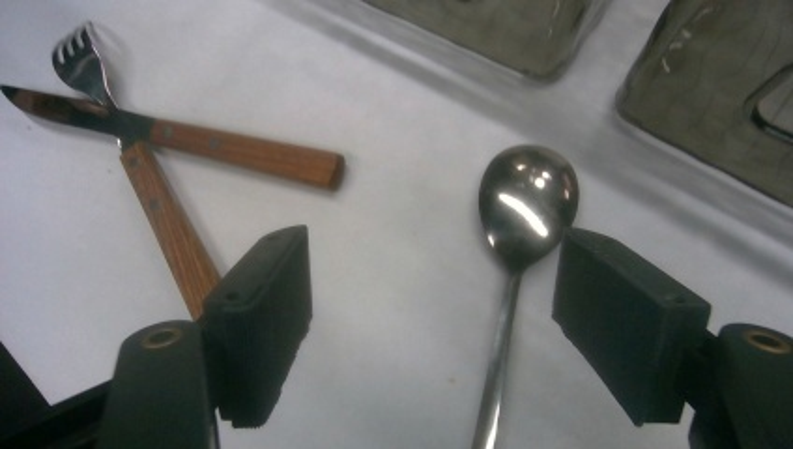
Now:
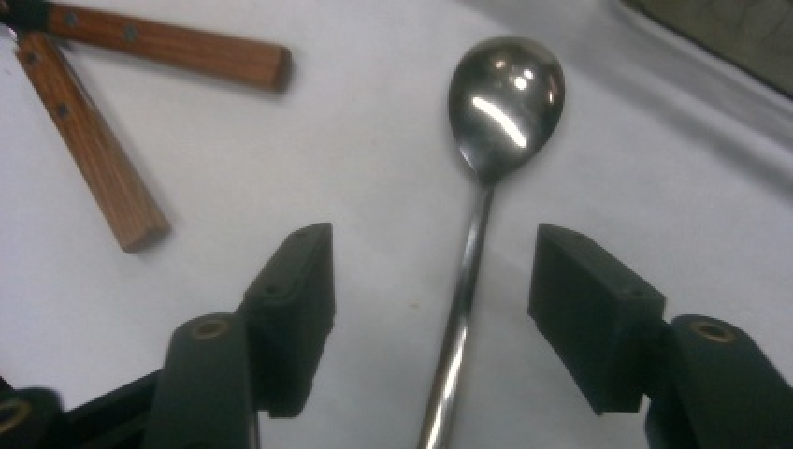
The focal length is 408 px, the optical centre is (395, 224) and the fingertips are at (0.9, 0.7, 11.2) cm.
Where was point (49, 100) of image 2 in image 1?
[144, 196]
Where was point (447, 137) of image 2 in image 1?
[478, 229]
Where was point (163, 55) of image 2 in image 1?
[239, 160]
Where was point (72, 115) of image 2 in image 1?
[161, 208]
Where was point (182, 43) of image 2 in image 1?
[255, 151]
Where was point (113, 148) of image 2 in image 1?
[192, 237]
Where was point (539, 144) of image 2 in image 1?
[559, 236]
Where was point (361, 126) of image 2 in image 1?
[403, 219]
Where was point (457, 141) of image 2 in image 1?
[486, 231]
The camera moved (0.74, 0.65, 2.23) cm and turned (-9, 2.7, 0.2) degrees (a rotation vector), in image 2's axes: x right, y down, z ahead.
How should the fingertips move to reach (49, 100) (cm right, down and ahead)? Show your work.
In image 1: (144, 196)
Lens distortion: small
Without the rotation = (144, 196) rotated by (9, -2.7, -0.2) degrees = (110, 129)
Disparity in x = 110 - 49 = 61 px
Pixels from centre = 110 - 395 = -285 px
Depth = (focal length · move right - pixels from centre · move ahead) / disparity = (408 · 0.74 - (-285) · 2.23) / 61 = (301.92 - (-635.55)) / 61 = 937.47 / 61 = 15.4 cm
Right of the camera = (x - centre x) · depth / focal length = (49 - 395) · 15.4 / 408 = -13.1 cm
Down from the camera = (y - centre y) · depth / focal length = (100 - 224) · 15.4 / 408 = -4.7 cm
Offset = (right, down, depth) - fingertips = (-13.1, -4.7, 15.4) - (0.9, 0.7, 11.2) = (-14.0, -5.4, 4.2) cm
Would closing now pinch that exact spot? no
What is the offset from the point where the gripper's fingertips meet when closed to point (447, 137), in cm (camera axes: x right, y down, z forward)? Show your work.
In image 1: (478, 229)
Lens distortion: small
Without the rotation = (478, 229) rotated by (9, -2.7, -0.2) degrees = (459, 164)
Disparity in y = 164 - 137 = 27 px
Pixels from centre = 164 - 224 = -60 px
Depth = (focal length · move down - pixels from centre · move ahead) / disparity = (408 · 0.65 - (-60) · 2.23) / 27 = (265.2 - (-133.8)) / 27 = 399 / 27 = 14.8 cm
Right of the camera = (x - centre x) · depth / focal length = (447 - 395) · 14.8 / 408 = 1.9 cm
Down from the camera = (y - centre y) · depth / focal length = (137 - 224) · 14.8 / 408 = -3.2 cm
Offset = (right, down, depth) - fingertips = (1.9, -3.2, 14.8) - (0.9, 0.7, 11.2) = (1.0, -3.9, 3.6) cm
Would closing now pinch that exact spot? no
